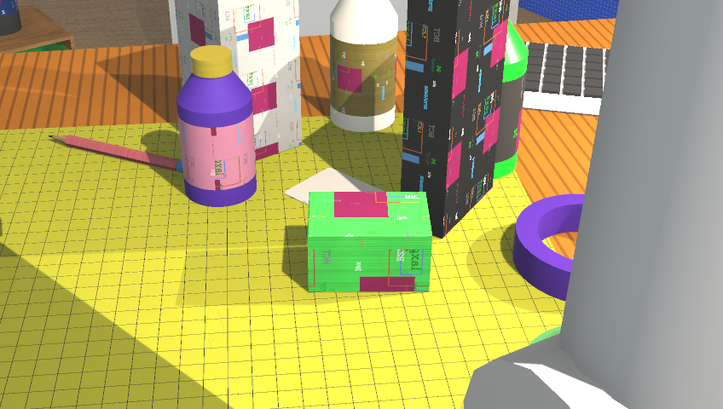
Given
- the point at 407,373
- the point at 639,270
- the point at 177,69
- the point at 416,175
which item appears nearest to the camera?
the point at 639,270

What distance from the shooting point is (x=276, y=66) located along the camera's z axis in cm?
78.5

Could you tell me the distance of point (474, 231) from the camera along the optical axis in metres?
0.73

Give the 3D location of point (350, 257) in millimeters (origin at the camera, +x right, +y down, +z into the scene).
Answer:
(-7, 35, 648)

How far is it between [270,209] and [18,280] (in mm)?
189

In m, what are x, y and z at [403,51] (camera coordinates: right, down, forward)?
(0.043, -0.157, 1.014)

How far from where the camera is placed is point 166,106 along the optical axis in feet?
2.95

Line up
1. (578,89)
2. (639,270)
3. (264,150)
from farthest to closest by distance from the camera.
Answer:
(578,89) → (264,150) → (639,270)

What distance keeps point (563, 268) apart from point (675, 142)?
0.42 m

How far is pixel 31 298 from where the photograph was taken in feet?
2.14

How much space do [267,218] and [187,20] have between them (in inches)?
6.76

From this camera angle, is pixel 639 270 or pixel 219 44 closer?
pixel 639 270

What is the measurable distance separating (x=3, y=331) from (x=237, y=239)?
0.17 meters

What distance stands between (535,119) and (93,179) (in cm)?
38.6

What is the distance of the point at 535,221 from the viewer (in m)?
0.70

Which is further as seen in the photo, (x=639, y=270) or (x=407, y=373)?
(x=407, y=373)

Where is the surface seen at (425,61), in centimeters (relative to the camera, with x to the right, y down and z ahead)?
(4.2, -9.5, 65.7)

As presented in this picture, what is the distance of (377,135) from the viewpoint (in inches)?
33.65

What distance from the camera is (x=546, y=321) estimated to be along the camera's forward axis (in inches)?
25.15

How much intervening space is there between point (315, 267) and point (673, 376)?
1.310 ft

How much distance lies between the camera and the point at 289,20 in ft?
2.54

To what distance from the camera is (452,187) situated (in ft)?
2.32
